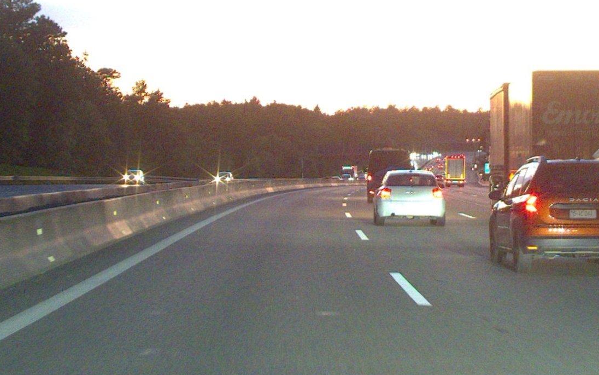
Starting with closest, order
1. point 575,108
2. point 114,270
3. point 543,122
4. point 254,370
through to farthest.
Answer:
1. point 254,370
2. point 114,270
3. point 575,108
4. point 543,122

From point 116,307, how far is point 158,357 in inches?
213

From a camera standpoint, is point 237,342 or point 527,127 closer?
point 237,342

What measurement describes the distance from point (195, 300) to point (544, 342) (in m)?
5.86

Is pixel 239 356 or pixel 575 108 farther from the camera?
pixel 575 108

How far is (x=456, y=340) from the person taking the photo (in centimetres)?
1687

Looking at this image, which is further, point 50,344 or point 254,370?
point 50,344

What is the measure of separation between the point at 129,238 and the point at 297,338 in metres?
19.1

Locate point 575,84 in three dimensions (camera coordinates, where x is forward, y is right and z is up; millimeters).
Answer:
(46005, 6793, 2514)

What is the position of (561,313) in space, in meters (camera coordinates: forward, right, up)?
(20.01, 2.80, -1.34)

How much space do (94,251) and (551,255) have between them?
883cm

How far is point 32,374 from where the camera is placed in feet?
45.1

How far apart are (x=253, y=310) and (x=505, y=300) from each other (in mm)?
3449

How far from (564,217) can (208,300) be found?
554cm

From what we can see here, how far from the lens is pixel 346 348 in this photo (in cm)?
1595

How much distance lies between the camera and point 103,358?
14983mm

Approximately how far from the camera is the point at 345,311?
20.3m

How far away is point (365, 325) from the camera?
18.5 metres

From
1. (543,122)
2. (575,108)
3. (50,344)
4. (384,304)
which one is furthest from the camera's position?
(543,122)

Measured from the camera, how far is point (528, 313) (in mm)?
20159

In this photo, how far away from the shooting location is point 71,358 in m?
15.0

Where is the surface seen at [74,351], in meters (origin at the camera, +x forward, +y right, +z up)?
(15.58, -1.87, -1.35)

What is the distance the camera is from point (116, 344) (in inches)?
641
